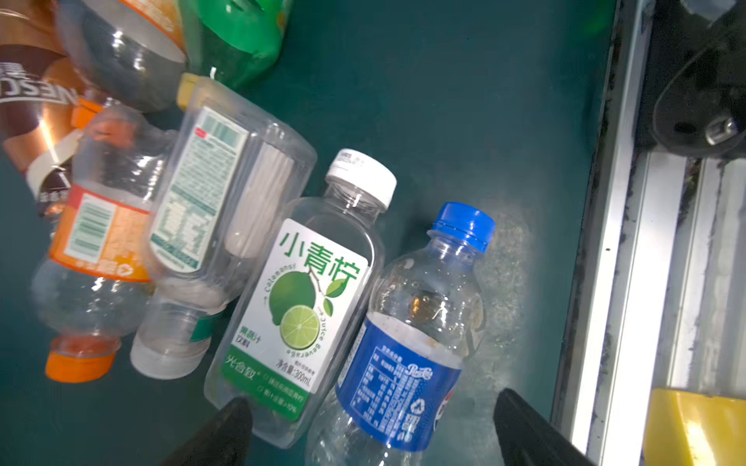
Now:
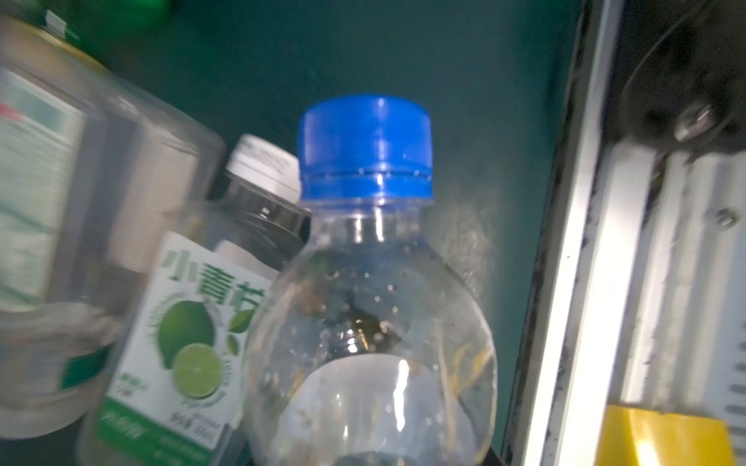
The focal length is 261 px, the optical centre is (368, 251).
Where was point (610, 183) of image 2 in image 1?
[645, 186]
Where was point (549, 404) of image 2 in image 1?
[594, 388]
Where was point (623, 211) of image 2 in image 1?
[658, 211]
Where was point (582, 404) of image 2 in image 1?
[627, 388]
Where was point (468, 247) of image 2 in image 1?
[515, 240]
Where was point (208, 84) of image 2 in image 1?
[302, 112]
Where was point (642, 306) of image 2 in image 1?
[683, 297]
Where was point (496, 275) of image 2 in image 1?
[540, 266]
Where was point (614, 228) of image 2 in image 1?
[650, 226]
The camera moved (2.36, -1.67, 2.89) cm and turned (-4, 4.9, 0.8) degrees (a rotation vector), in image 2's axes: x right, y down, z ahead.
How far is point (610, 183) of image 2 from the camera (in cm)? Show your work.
Match in image 1: (645, 186)
Lens distortion: small
With the camera's turn undone = (645, 186) rotated by (4, -4.9, -0.8) degrees = (605, 169)
Shift in y = 169 - 183 = -14 px
Pixels from centre = 169 - 251 = -82 px
Depth = (focal length × move down - pixels from centre × move ahead) / shift = (261 × (-1.67) - (-82) × 2.89) / (-14) = (-435.87 - (-236.98)) / (-14) = -198.89 / (-14) = 14.2 cm
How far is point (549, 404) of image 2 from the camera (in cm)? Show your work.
Match in image 1: (594, 388)
Lens distortion: small, but non-square pixels can throw off triangulation
Depth by eye ≈ 14.5 cm
